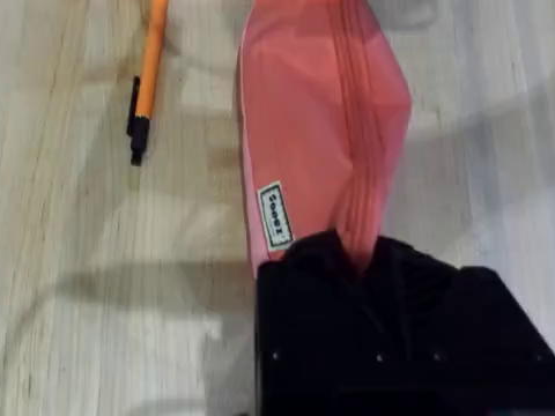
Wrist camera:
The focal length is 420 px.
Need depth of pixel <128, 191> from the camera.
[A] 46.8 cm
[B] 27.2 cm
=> B
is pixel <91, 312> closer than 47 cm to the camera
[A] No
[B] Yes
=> B
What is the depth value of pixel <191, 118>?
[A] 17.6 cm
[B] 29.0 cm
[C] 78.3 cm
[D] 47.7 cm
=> B
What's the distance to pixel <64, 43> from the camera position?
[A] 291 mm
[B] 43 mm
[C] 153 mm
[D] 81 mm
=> A
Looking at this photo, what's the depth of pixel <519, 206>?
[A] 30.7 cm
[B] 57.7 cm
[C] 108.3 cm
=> A
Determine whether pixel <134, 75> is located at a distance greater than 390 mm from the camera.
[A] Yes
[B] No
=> B
